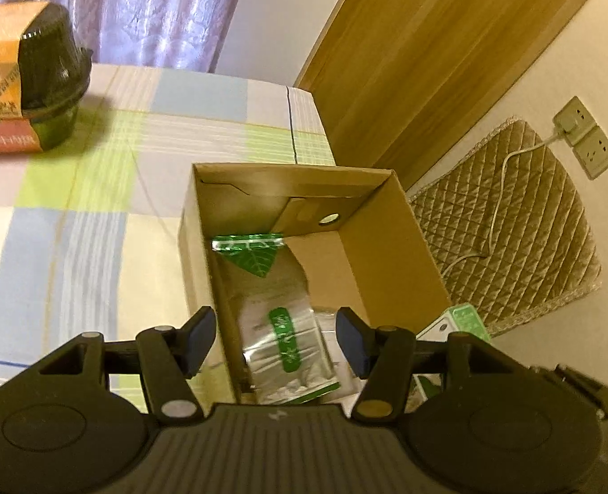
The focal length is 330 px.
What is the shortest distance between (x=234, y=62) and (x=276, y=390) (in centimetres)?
106.2

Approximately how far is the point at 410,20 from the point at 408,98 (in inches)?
7.72

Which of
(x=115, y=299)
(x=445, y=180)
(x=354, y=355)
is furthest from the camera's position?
(x=445, y=180)

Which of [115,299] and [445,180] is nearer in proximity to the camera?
[115,299]

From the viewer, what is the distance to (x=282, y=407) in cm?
6.2

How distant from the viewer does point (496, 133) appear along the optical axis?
2.094 ft

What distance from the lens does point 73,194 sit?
0.305 meters

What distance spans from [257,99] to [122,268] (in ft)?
1.129

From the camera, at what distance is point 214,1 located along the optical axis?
0.996 meters

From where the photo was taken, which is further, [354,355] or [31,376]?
[354,355]

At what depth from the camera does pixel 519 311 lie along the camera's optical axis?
0.574m

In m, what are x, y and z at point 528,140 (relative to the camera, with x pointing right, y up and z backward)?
(0.491, 0.220, -0.579)

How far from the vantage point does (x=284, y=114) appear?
50.7 centimetres

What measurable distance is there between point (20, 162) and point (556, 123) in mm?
947

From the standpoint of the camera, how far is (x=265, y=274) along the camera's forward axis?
329mm

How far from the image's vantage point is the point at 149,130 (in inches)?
15.19

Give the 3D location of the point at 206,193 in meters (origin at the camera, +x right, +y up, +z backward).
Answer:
(-0.083, 0.045, -0.275)

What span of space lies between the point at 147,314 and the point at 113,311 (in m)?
0.034

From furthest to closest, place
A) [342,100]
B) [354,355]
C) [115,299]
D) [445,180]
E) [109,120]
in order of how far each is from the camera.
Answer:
[445,180] → [342,100] → [109,120] → [115,299] → [354,355]

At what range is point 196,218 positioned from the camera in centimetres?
22.5

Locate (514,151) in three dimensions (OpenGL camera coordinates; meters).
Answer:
(0.458, 0.197, -0.597)

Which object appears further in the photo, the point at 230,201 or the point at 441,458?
the point at 230,201

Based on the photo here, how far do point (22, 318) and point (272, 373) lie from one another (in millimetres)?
247
